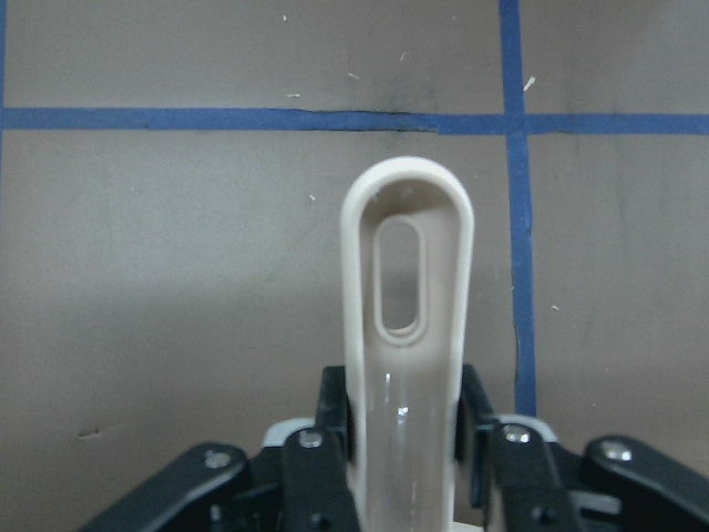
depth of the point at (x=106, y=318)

22.8 centimeters.

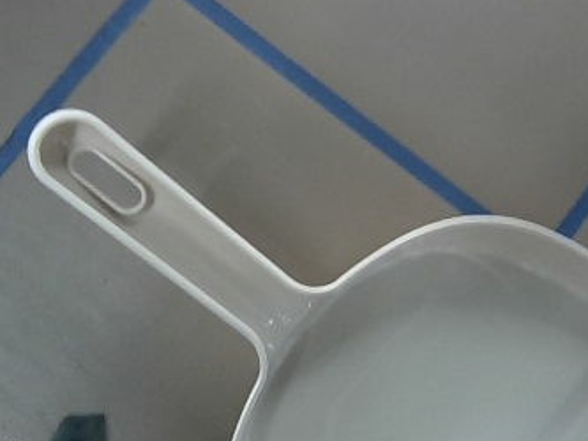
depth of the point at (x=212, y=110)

40.0 centimeters.

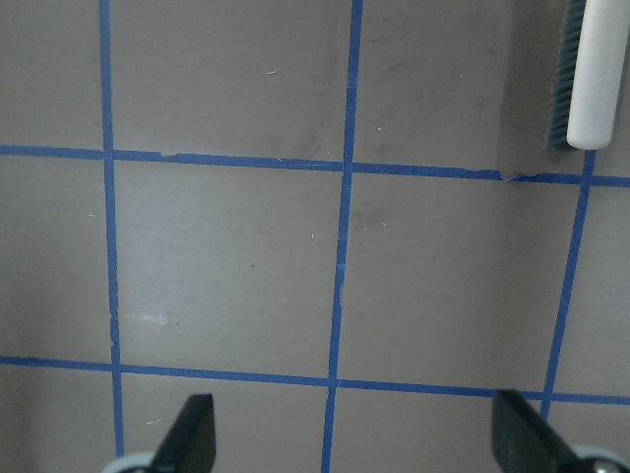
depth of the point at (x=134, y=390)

52.2 centimeters.

